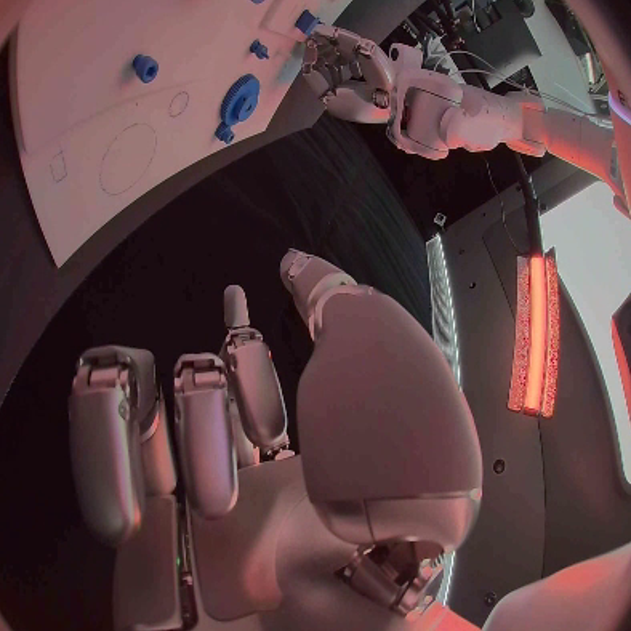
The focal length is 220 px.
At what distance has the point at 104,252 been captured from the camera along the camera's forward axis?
188 millimetres

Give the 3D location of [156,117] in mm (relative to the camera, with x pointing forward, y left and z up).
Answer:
(128, 135, 144)

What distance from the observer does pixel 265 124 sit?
352 mm

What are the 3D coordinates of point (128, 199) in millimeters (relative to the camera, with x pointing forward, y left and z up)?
(165, 196, 105)

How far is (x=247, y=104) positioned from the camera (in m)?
0.214

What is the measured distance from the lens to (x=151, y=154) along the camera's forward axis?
0.155 m

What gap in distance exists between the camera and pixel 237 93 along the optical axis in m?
0.193

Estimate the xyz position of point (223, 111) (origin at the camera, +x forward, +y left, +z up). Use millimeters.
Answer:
(203, 105, 200)

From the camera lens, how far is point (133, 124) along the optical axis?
0.361 feet

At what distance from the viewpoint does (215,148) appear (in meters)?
0.263

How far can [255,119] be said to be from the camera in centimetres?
30.6

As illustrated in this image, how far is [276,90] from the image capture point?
282 mm
